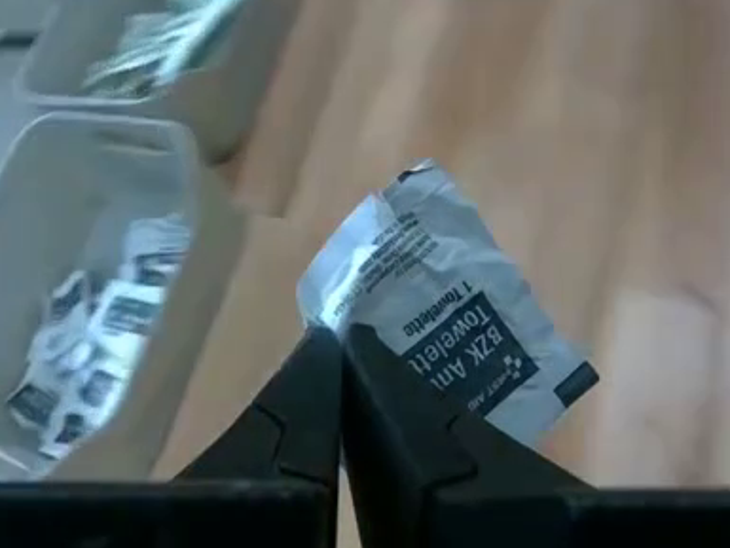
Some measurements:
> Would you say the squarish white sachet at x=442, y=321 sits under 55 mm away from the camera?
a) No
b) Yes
a
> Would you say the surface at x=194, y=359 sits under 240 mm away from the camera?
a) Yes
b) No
b
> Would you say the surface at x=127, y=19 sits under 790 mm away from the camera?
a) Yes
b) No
a
